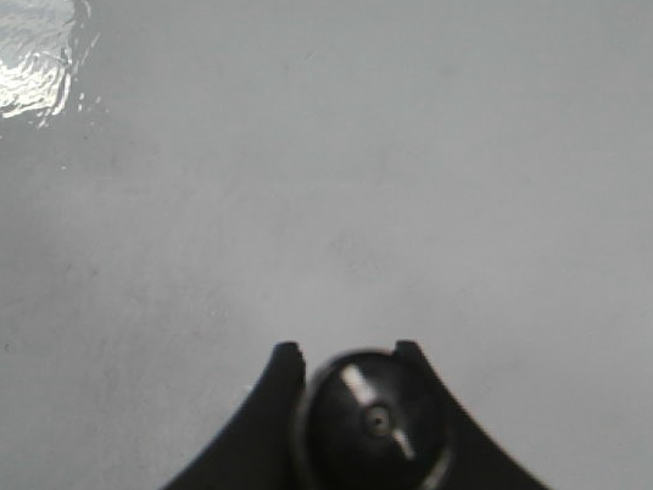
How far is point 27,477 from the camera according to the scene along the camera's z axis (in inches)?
8.66

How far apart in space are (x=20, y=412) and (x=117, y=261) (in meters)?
0.065

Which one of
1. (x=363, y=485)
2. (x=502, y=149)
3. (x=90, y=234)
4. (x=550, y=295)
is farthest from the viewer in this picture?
(x=90, y=234)

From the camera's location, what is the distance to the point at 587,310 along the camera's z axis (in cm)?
19.7

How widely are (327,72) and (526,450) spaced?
0.166m

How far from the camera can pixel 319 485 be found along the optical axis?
0.251ft

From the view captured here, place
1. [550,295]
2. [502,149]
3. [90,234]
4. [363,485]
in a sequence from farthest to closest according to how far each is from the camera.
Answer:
[90,234] > [502,149] > [550,295] > [363,485]

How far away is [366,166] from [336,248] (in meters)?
0.035

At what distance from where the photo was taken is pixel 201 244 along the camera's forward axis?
0.784ft

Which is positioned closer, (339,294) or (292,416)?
(292,416)

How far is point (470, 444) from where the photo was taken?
80 millimetres

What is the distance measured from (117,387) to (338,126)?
130 millimetres

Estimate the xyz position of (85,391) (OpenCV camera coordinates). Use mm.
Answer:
(-89, 54, 229)

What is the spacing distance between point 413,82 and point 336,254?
78 millimetres

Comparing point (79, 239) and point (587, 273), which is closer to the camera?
point (587, 273)

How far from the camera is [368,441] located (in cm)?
8.0

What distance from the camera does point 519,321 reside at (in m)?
0.200

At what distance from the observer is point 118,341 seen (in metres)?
0.233

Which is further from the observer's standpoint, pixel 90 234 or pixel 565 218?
pixel 90 234

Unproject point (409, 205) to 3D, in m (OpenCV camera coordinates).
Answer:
(0.031, -0.015, 0.223)

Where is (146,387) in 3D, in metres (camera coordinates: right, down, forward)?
(-0.065, 0.052, 0.224)

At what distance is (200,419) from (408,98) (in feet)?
0.474

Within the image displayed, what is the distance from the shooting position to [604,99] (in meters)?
0.222
